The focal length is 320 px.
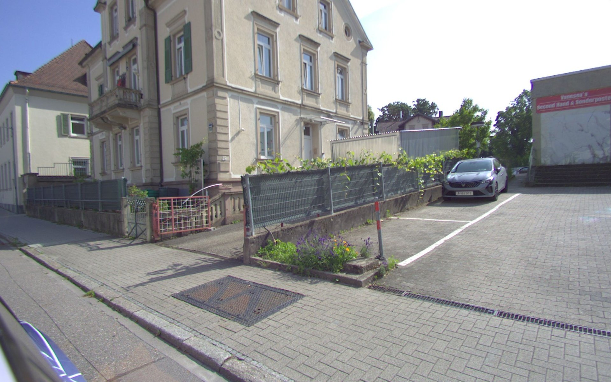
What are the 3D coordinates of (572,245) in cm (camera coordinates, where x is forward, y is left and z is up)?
(505, -433, -86)

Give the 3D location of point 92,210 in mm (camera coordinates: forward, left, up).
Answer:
(12410, 8149, -778)

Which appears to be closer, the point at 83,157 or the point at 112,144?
the point at 112,144

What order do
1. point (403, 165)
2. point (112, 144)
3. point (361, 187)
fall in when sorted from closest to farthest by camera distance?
point (361, 187), point (403, 165), point (112, 144)

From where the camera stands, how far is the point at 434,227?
731 centimetres

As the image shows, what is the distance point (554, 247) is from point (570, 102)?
14946mm

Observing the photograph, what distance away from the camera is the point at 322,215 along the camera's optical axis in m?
7.30

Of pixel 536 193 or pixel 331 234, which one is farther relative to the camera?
pixel 536 193

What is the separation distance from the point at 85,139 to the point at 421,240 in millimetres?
29321

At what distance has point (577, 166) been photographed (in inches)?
541

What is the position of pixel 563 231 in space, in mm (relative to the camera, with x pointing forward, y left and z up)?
(5884, -4874, -754)

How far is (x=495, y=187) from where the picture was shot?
10461mm

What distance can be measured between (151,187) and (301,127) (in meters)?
7.85

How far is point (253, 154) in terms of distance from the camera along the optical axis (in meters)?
13.8

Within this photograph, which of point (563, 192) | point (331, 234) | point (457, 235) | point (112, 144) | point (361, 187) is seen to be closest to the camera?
point (457, 235)

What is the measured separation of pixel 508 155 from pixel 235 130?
237ft

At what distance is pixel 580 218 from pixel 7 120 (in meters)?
36.2

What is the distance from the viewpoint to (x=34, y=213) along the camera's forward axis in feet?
64.0

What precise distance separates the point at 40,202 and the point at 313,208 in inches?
778

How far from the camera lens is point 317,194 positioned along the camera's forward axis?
7.35 metres

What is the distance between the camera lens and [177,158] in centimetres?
1457

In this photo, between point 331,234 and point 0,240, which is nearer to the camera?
point 331,234

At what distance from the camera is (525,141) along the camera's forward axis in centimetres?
6278
